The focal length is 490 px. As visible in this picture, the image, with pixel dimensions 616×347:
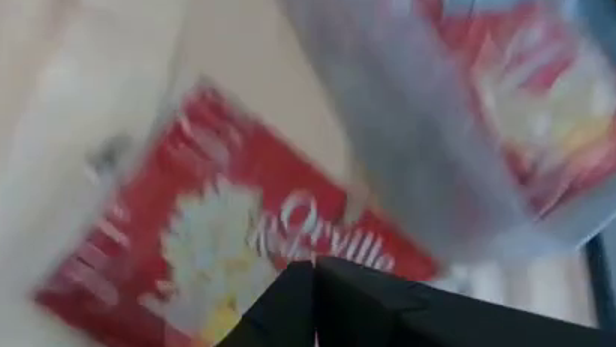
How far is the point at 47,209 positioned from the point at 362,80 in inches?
6.49

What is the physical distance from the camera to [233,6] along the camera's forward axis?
265 mm

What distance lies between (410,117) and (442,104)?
0.66 inches

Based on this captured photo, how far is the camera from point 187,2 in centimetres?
24.7

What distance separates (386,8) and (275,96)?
69 mm

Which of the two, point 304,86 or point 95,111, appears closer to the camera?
point 95,111

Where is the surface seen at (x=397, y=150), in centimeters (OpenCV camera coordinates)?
(4.5, -1.1, 25.7)

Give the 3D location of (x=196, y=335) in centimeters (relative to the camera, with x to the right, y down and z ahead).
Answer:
(-4.0, 5.7, 16.6)

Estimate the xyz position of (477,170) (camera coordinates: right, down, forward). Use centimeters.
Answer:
(7.7, -0.1, 23.1)

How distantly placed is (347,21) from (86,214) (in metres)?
0.161

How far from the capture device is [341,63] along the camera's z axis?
0.872 feet

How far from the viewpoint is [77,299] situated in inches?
5.99

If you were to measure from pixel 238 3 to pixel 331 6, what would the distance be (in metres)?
0.051

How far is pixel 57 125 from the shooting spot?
0.179 m

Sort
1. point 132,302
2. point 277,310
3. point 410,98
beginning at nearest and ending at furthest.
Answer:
point 277,310 < point 132,302 < point 410,98

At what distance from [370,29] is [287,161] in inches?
3.15

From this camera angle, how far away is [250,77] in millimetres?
251

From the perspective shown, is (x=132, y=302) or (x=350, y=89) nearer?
(x=132, y=302)

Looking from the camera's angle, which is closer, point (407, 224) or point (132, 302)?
point (132, 302)

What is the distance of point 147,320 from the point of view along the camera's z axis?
0.159m

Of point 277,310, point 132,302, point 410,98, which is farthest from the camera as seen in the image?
point 410,98

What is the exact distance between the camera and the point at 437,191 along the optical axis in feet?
0.809

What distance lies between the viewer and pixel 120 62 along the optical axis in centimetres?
20.9
